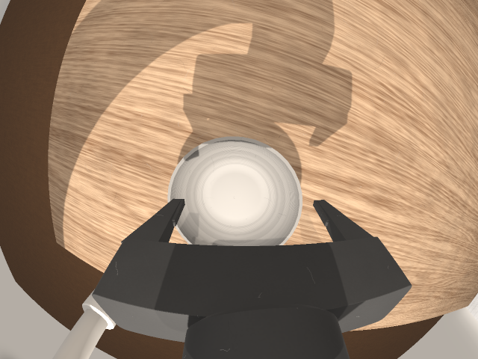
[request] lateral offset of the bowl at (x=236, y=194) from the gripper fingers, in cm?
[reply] 1 cm to the left
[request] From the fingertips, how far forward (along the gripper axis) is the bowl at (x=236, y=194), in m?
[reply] 0.06 m
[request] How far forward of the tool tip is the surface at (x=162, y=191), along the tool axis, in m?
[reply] 0.07 m
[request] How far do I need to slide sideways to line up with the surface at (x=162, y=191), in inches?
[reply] 4 in to the left
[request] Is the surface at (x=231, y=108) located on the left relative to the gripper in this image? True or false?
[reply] True
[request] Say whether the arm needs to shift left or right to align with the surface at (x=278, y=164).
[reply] Right
